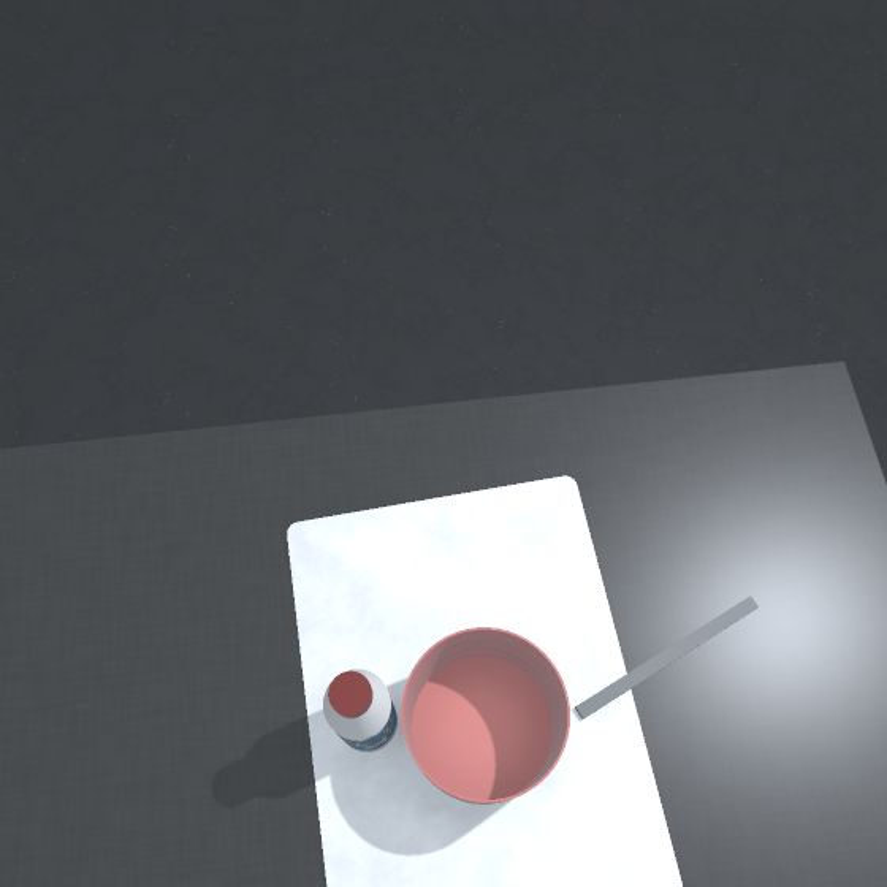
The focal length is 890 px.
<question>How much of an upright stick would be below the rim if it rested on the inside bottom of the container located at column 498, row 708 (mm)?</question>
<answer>89 mm.</answer>
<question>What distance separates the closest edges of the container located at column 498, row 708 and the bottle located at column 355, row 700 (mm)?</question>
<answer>8 mm.</answer>
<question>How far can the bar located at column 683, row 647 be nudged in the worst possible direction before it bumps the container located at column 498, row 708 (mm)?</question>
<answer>20 mm.</answer>
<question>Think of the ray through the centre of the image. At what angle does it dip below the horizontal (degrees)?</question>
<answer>65°.</answer>
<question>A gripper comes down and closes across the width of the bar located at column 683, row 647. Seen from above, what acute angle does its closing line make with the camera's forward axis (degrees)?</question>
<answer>31°.</answer>
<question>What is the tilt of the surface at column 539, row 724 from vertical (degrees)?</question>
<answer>90°.</answer>
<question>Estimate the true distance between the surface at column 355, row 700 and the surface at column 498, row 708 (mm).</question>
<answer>181 mm.</answer>
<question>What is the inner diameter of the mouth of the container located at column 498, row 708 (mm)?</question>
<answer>122 mm.</answer>
